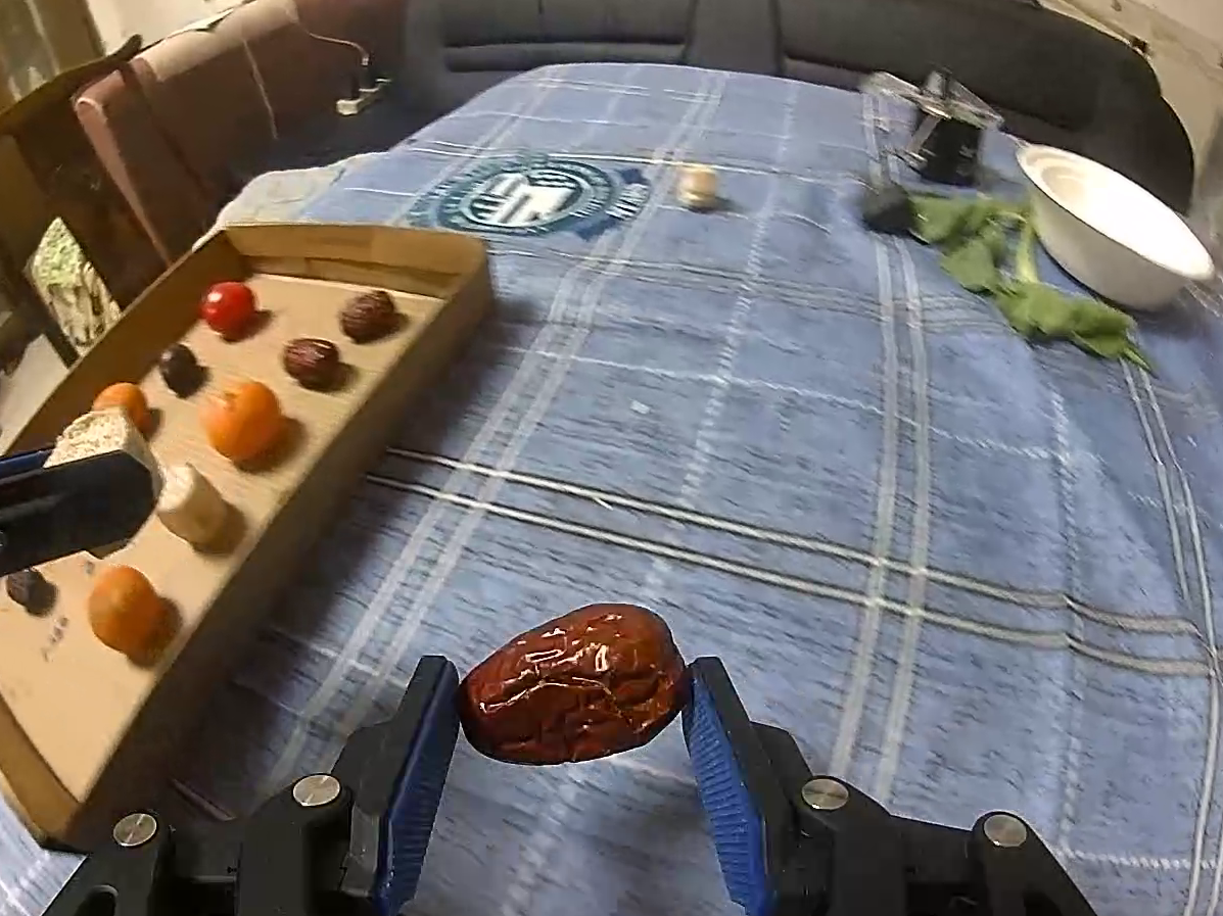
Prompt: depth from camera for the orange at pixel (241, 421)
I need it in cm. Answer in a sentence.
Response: Along the camera's viewing axis, the orange at pixel (241, 421) is 23.0 centimetres out.

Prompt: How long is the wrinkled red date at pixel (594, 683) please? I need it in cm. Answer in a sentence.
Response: The physical length of the wrinkled red date at pixel (594, 683) comes to roughly 4.3 centimetres.

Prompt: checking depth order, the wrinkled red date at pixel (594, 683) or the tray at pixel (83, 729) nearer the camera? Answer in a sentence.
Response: Weighing the wrinkled red date at pixel (594, 683) against the tray at pixel (83, 729) for camera distance, the nearer is the wrinkled red date.

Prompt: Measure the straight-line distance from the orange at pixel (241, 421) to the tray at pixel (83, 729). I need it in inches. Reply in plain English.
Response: Straight-line distance, the orange at pixel (241, 421) to the tray at pixel (83, 729): 5.6 inches.

